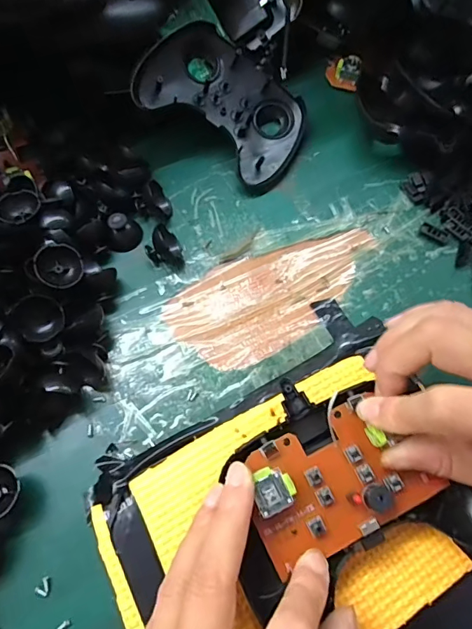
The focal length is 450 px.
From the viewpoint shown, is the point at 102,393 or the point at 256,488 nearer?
the point at 256,488

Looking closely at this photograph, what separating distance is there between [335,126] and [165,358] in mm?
232

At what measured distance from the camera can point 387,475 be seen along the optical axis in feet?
0.70

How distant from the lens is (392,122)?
1.157 feet

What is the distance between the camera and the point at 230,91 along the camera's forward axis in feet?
1.14

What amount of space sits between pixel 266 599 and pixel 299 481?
0.05 m

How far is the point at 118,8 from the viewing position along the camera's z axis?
1.001ft

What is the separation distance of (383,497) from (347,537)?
25mm

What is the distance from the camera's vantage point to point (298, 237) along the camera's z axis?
1.035 ft

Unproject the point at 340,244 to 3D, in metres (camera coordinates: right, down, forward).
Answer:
(0.073, -0.049, 0.313)

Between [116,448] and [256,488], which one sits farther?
[116,448]

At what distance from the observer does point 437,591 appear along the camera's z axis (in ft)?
0.69

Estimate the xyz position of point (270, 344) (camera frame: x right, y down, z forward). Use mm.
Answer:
(22, 19, 281)

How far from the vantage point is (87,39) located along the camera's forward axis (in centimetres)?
31.9

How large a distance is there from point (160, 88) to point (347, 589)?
33.3cm

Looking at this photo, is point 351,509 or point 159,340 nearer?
point 351,509

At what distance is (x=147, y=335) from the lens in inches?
11.19

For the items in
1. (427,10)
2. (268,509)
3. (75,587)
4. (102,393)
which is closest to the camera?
(268,509)

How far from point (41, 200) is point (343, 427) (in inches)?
9.31

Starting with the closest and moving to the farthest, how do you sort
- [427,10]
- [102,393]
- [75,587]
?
[75,587]
[102,393]
[427,10]

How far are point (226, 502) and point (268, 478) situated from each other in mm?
23

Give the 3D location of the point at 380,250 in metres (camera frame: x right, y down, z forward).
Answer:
(0.101, -0.044, 0.309)

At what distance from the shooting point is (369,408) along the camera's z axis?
8.24 inches
